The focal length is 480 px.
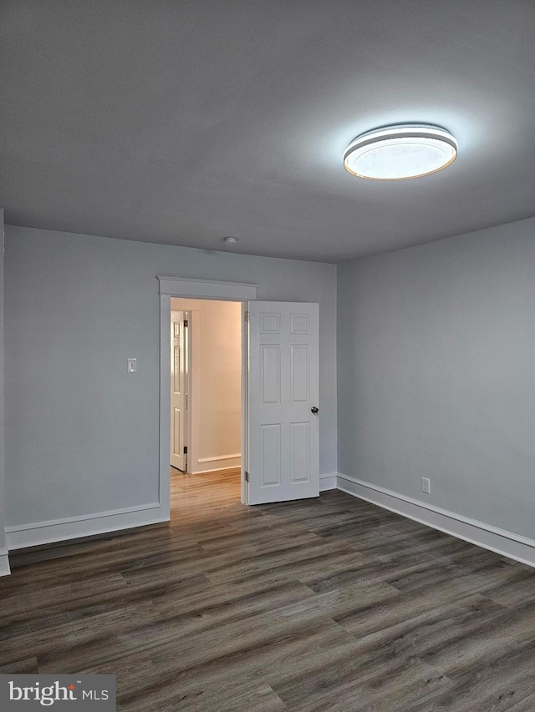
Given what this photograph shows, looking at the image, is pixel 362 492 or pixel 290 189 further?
pixel 362 492

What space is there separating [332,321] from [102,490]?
2.95 m

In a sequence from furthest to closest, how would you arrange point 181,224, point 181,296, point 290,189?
point 181,296
point 181,224
point 290,189

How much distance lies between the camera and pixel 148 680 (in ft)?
7.30

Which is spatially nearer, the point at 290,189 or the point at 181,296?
the point at 290,189

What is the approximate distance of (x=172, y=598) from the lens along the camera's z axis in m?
2.99

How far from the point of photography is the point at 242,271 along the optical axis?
15.8 ft

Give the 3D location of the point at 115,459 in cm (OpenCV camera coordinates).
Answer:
(-131, 89, 415)

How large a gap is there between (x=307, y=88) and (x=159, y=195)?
4.92 ft

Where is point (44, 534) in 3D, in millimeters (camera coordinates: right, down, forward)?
(-1775, 1425, 3834)

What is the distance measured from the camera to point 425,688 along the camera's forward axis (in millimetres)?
2186

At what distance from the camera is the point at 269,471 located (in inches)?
192

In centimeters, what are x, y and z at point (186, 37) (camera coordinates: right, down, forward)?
(-25, -97, 146)

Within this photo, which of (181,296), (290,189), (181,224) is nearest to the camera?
(290,189)

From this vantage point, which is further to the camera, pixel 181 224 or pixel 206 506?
pixel 206 506

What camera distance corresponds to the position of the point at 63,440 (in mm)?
3914

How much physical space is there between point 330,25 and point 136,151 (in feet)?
4.00

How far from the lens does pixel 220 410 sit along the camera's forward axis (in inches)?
254

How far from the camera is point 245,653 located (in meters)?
2.44

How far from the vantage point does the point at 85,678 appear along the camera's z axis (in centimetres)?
223

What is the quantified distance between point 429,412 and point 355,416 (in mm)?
1018

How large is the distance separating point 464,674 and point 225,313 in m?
4.93

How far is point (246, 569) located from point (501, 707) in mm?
1758
